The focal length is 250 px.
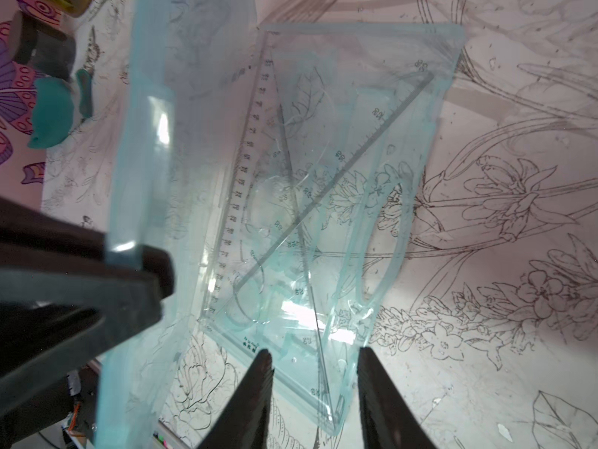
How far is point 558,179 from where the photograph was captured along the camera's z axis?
122 mm

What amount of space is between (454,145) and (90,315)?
7.24 inches

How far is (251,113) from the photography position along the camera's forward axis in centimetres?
23.2

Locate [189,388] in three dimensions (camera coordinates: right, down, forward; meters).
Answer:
(-0.111, 0.156, 0.268)

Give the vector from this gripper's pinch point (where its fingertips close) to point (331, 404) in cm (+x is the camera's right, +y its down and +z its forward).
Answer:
(1.8, 7.3, 9.0)

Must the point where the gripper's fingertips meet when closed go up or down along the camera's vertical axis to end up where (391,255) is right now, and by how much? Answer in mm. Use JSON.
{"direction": "up", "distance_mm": 30}

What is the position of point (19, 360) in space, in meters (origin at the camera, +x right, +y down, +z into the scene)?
(-0.075, 0.034, 0.073)

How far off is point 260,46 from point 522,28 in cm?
19.3

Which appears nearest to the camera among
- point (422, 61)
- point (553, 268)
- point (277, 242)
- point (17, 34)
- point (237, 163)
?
point (553, 268)

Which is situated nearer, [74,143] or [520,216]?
[520,216]

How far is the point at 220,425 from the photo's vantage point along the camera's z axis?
2.55 inches

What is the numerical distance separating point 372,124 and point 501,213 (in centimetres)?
9.5

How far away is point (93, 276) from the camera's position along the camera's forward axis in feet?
0.24

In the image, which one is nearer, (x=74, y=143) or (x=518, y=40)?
(x=518, y=40)

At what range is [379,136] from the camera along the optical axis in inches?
6.70

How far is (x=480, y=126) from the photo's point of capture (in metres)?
0.14

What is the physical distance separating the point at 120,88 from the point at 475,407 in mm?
490

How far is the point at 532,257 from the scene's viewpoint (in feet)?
0.42

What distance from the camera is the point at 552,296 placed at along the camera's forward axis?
122 mm

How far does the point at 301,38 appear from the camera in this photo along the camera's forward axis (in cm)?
20.6

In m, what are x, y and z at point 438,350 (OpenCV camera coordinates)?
(0.085, 0.071, 0.149)

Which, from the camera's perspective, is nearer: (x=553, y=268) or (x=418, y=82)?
(x=553, y=268)

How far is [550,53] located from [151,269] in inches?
8.23

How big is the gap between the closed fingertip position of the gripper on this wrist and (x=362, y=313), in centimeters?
8.8

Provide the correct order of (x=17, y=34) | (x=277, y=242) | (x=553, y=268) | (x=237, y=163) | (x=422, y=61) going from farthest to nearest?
(x=17, y=34) → (x=237, y=163) → (x=277, y=242) → (x=422, y=61) → (x=553, y=268)

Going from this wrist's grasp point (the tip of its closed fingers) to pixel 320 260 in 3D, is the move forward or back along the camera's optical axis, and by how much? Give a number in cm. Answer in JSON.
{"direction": "forward", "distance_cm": 9.7}

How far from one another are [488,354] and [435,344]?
0.03 m
